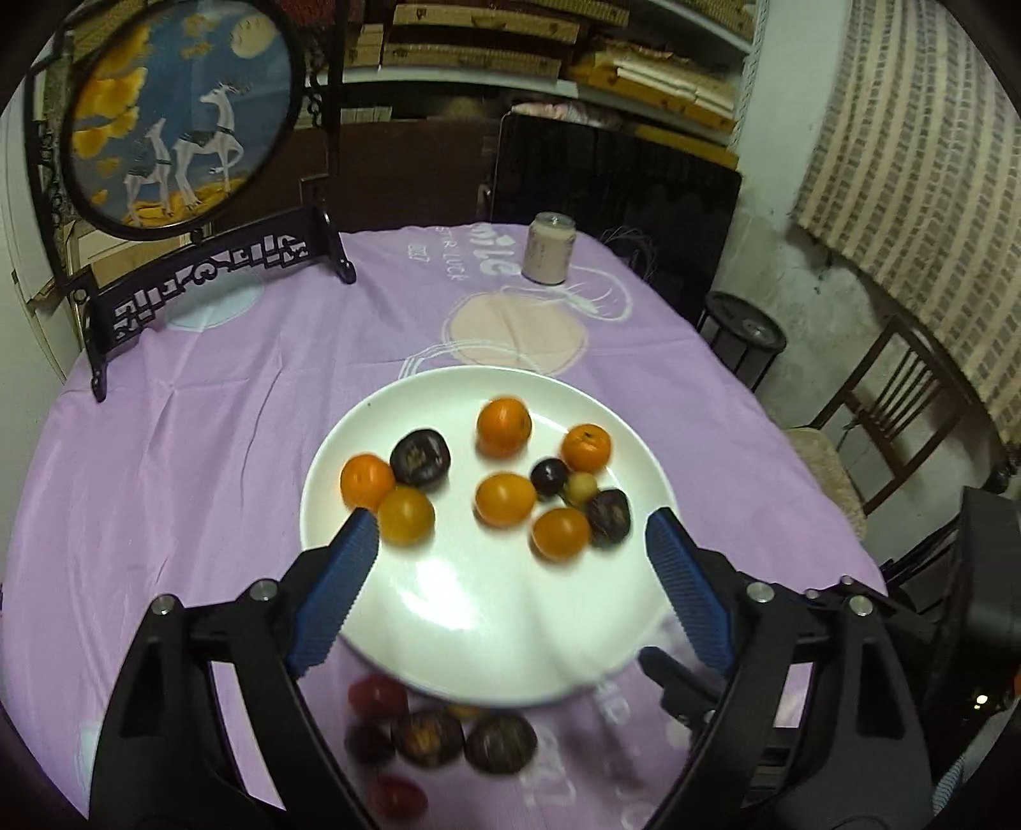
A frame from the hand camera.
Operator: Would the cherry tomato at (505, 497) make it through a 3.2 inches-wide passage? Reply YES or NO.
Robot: YES
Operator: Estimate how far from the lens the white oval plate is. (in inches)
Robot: Approximately 8.5 inches
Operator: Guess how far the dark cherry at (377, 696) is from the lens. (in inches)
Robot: Approximately 6.2 inches
